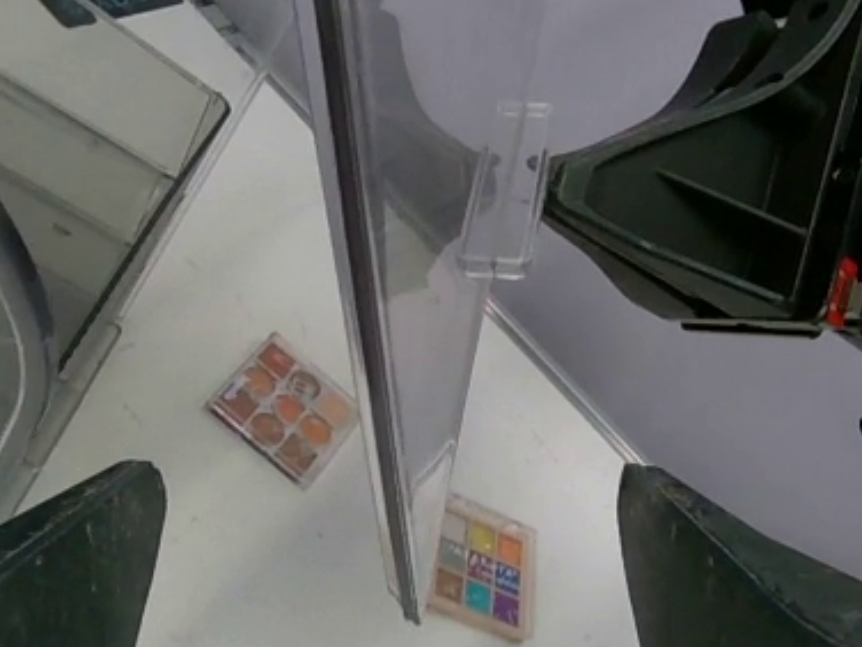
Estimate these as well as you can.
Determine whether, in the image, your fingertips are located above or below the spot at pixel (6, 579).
Above
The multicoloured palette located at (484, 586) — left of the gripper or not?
No
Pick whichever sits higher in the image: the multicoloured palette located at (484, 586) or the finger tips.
The finger tips
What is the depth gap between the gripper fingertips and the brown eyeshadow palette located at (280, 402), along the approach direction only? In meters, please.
~0.224 m
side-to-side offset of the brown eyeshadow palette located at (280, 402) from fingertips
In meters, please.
0.072 m left
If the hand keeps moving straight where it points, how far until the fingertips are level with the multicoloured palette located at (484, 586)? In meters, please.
~0.154 m
